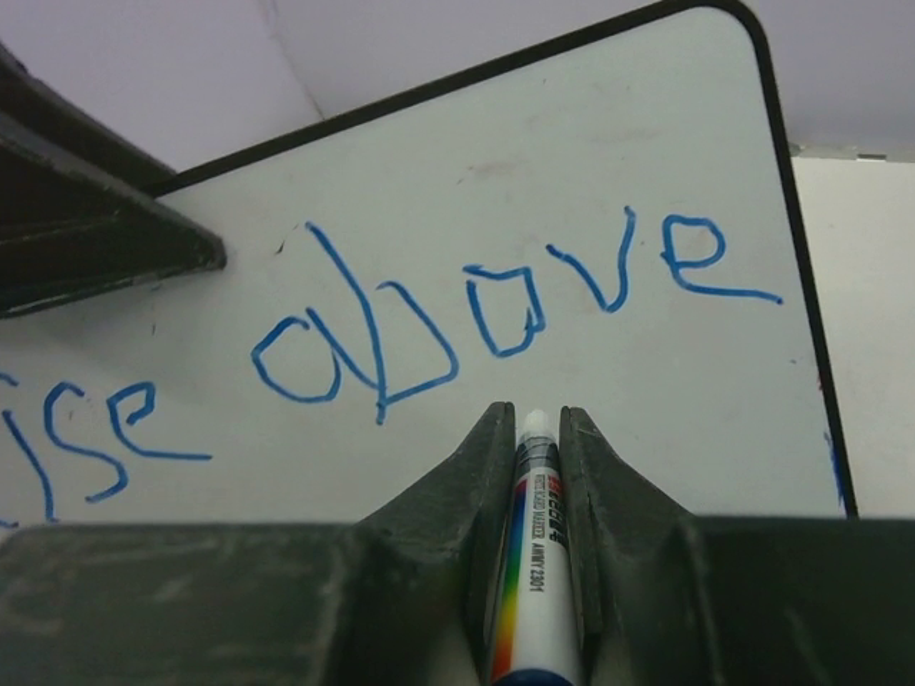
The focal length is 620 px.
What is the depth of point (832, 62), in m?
0.543
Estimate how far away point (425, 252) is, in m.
0.248
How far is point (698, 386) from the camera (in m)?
0.264
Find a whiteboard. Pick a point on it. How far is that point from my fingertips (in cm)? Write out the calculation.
Where the fingertips would meet: at (536, 418), depth ≈ 14.9 cm
Whiteboard: at (516, 239), depth ≈ 24.6 cm
Ahead = object depth - fingertip depth = 24.6 - 14.9 = 9.7 cm
Right of the fingertips ≈ -1.0 cm
Down from the fingertips ≈ -5.9 cm
Straight-line distance = sqrt(ahead^2 + right^2 + down^2) = sqrt(9.7^2 + (-1.0)^2 + (-5.9)^2) = 11.4 cm
